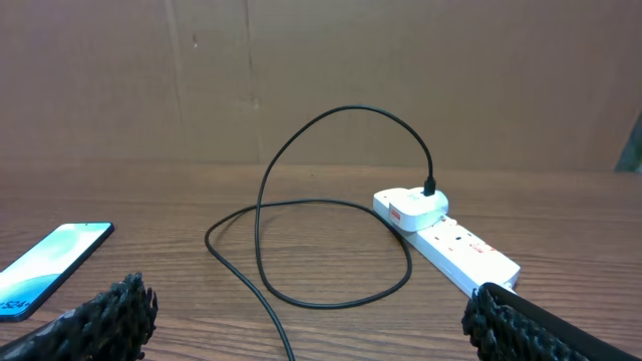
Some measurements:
Input: Compared with the jaws, is the phone on the left or the right?
Output: left
Input: From this vantage point, how far off is the phone? No need to be exact.
Output: ~14 in
